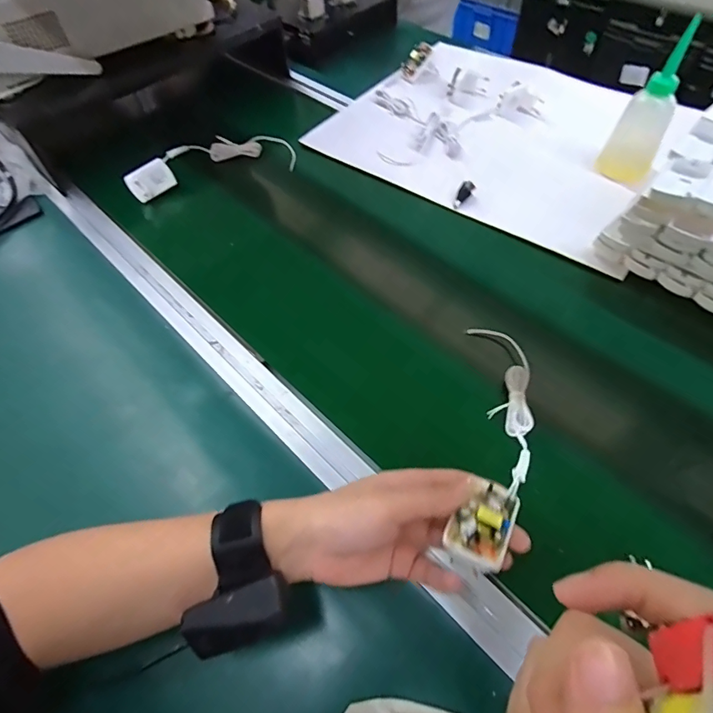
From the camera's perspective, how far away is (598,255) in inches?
20.52

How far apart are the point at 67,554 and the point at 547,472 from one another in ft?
1.489

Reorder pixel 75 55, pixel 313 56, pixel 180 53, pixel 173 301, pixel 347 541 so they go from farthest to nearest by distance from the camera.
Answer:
pixel 313 56 → pixel 180 53 → pixel 75 55 → pixel 173 301 → pixel 347 541

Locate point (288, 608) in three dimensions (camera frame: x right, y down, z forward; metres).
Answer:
(-0.057, 0.212, 0.367)

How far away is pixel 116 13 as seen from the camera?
0.635m

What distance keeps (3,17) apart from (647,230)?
0.820 meters

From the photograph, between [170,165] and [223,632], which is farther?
[170,165]

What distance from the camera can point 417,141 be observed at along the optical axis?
652mm

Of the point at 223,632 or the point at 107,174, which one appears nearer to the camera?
the point at 223,632

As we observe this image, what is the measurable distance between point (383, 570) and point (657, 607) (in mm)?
207

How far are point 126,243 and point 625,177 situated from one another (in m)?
0.687

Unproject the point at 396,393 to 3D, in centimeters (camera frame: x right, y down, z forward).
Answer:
(6.1, 5.7, 67.5)

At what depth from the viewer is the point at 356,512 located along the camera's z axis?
0.290 m

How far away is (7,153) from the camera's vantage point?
2.212 feet

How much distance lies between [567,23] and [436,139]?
2.187 meters

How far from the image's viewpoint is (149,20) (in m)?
0.684

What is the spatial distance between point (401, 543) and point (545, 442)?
25.8cm

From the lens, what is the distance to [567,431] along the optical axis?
0.491 metres

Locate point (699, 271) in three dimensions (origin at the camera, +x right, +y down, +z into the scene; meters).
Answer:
(0.354, -0.088, 0.451)

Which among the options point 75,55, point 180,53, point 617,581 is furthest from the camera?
point 180,53

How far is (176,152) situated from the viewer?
63.9 centimetres

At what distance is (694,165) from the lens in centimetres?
43.7

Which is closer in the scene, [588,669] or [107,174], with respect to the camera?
[588,669]
